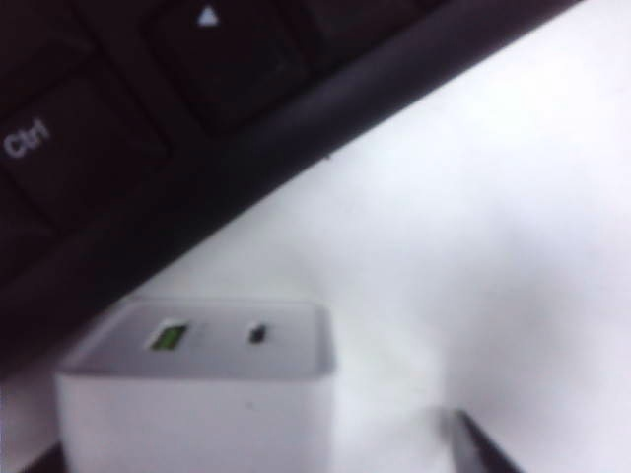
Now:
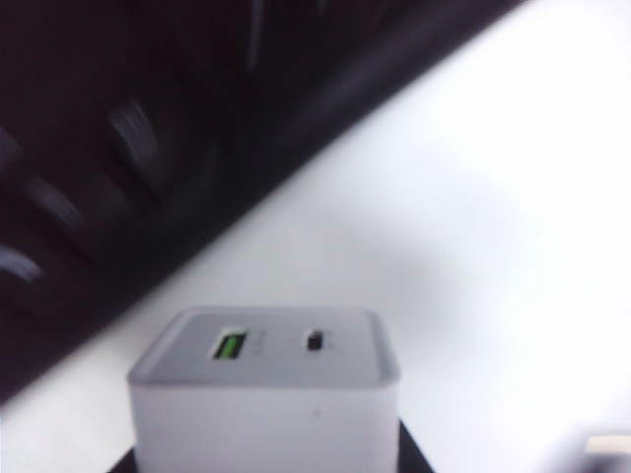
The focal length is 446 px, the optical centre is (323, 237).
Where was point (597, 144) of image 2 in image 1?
out of view
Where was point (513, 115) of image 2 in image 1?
out of view
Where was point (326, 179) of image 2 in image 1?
[345, 180]
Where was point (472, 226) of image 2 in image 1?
[558, 267]
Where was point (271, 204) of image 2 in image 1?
[253, 211]
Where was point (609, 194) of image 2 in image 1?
out of view
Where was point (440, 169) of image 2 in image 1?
[525, 179]
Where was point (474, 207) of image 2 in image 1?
[566, 240]
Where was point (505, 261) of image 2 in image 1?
[593, 319]
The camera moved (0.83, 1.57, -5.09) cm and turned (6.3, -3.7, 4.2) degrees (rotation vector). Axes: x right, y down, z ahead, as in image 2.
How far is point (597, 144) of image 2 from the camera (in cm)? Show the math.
Same point in image 1: out of view, so can't triangulate
Estimated depth ~ 13.0 cm
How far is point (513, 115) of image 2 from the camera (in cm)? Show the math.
Same point in image 1: out of view, so can't triangulate
Estimated depth ~ 12.9 cm
